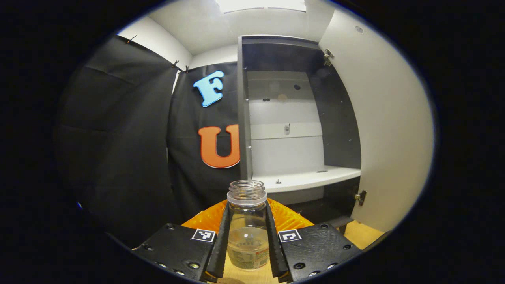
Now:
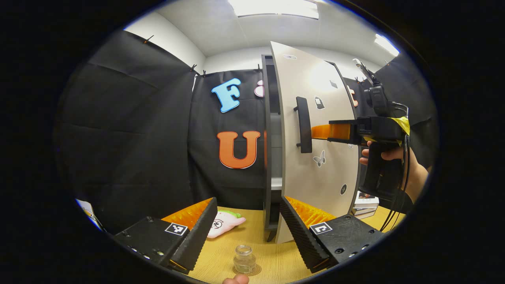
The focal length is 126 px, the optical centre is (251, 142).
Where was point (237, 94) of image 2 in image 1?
[220, 87]
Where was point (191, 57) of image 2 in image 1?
[175, 54]
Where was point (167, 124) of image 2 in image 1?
[145, 122]
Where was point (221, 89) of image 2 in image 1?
[203, 83]
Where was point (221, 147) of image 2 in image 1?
[203, 144]
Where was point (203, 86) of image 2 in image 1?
[185, 82]
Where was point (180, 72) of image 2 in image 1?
[160, 68]
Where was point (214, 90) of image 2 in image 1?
[195, 84]
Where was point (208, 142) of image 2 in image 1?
[189, 139]
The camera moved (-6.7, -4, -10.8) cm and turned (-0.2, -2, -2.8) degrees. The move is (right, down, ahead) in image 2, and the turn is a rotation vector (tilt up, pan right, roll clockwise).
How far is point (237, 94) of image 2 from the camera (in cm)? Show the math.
Match in image 1: (220, 87)
Lens distortion: too large to triangulate
Depth ≈ 94.8 cm
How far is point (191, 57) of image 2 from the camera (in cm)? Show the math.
Match in image 1: (175, 54)
Lens distortion: too large to triangulate
Depth ≈ 123.7 cm
